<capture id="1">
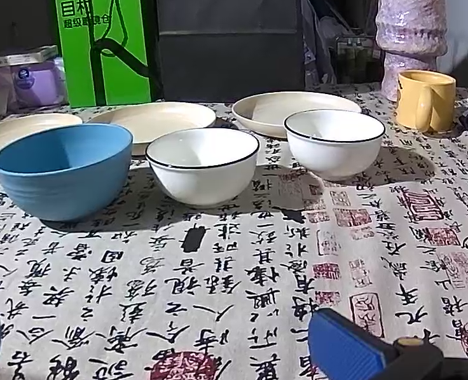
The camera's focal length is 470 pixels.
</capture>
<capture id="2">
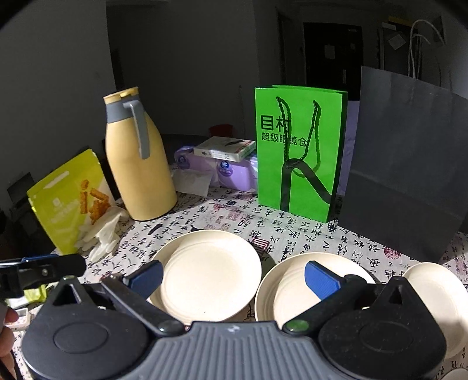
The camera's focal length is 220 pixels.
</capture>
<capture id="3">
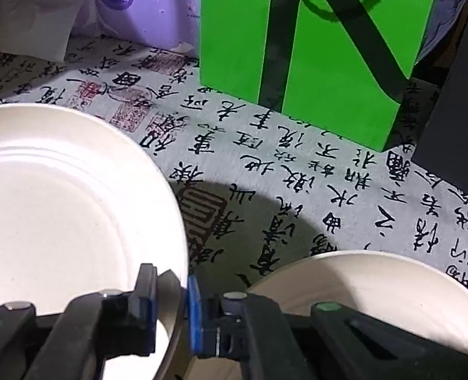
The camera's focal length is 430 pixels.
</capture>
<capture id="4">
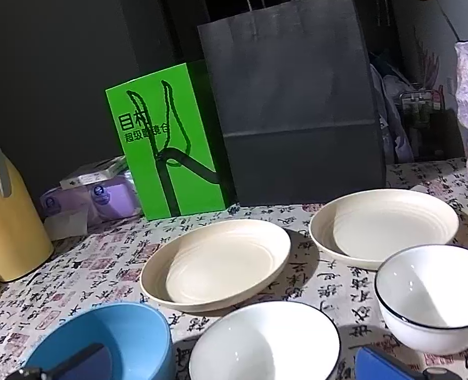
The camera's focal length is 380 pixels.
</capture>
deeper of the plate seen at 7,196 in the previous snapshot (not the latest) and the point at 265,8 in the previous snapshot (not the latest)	point at 265,8 in the previous snapshot (not the latest)
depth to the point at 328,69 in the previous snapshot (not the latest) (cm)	31.7
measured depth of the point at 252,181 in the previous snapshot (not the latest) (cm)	31.3
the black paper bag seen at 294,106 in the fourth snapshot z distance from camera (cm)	57.8
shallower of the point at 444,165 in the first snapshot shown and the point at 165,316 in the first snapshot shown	point at 165,316 in the first snapshot shown
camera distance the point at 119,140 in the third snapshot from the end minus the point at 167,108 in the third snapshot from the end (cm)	-267.7
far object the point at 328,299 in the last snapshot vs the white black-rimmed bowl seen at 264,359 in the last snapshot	point at 328,299 in the last snapshot
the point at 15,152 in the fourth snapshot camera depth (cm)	320.1
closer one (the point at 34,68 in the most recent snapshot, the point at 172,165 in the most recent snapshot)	point at 172,165 in the most recent snapshot
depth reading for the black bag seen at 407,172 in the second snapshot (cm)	28.6
